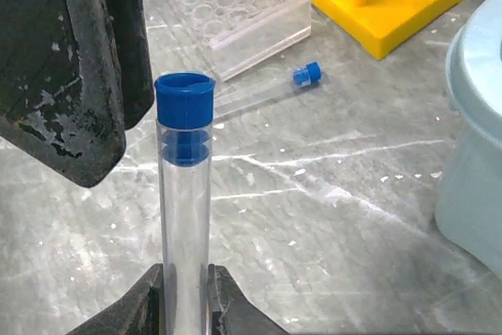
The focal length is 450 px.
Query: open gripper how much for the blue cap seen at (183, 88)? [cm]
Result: 1.2 cm
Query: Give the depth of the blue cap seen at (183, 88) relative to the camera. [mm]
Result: 93 mm
